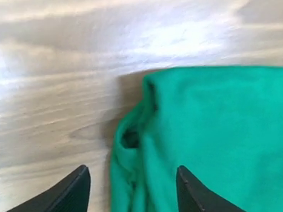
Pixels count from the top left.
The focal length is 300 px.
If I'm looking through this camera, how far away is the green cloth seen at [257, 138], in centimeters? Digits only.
25.0
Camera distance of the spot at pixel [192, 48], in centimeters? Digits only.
23.3
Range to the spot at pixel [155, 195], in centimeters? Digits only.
20.8
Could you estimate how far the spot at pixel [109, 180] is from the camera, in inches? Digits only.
8.9
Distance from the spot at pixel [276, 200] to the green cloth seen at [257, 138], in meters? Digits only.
0.056
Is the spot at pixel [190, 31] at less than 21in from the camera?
Yes
